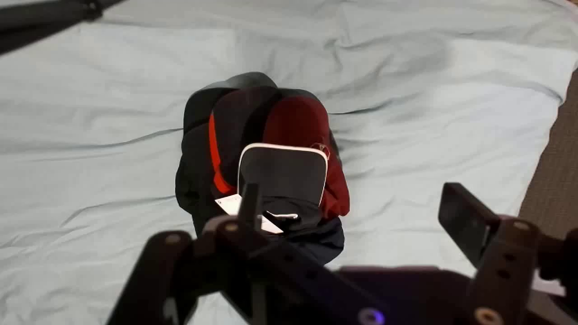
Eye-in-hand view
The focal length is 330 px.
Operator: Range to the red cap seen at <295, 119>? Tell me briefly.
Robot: Roughly 19.7 in.
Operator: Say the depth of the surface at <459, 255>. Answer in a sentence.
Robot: It's roughly 27.7 in from the lens.
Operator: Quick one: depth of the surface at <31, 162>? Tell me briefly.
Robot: Maybe 24.7 in.
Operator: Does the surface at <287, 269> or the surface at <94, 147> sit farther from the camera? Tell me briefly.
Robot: the surface at <94, 147>
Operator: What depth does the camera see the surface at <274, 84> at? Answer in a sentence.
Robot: The camera is 22.2 in from the surface at <274, 84>.
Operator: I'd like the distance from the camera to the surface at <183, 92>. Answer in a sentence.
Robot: The surface at <183, 92> sits about 22.7 in away.
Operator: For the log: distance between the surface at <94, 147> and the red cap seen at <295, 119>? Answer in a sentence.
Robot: It's about 15.5 in.
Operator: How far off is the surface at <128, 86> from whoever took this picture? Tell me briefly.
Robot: Looks like 22.5 in.
